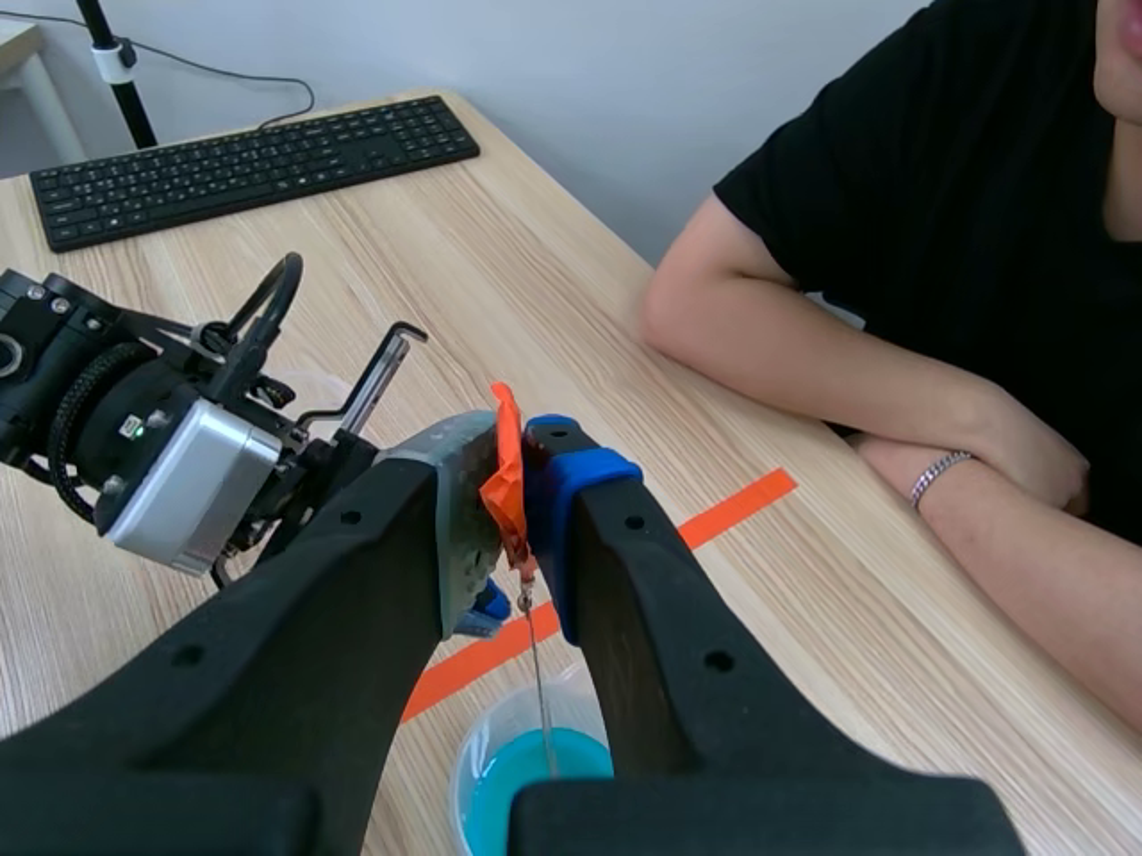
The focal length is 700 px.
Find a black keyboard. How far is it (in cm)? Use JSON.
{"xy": [104, 200], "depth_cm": 63.9}
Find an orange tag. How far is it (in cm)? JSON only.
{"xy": [502, 494], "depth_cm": 11.1}
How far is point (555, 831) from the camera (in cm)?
4.4
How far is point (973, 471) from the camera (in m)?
0.48
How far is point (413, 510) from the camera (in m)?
0.10
